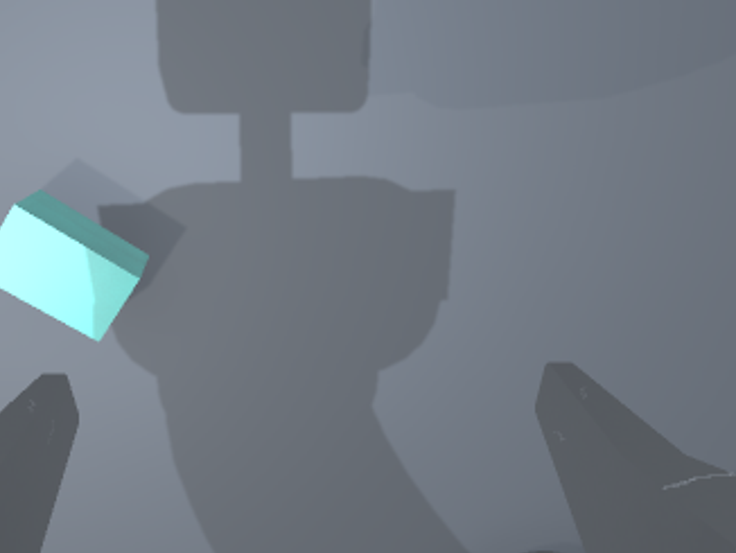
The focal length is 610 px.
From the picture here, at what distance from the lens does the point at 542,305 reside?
11.98 inches

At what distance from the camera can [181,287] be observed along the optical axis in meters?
0.26

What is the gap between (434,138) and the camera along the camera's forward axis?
26.8 centimetres

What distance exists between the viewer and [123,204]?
0.804 ft

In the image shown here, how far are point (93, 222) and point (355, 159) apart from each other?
11.3 centimetres

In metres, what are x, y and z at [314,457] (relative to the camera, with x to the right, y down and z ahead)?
(-0.027, 0.091, 0.301)

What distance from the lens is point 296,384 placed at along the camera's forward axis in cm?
28.7

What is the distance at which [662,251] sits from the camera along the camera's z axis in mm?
310

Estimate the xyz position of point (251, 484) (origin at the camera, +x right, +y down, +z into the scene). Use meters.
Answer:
(-0.059, 0.105, 0.298)

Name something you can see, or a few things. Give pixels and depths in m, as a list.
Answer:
- block (62, 262): 0.213 m

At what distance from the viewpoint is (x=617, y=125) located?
11.24 inches

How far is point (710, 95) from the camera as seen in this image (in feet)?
0.96

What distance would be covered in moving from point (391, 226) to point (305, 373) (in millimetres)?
79
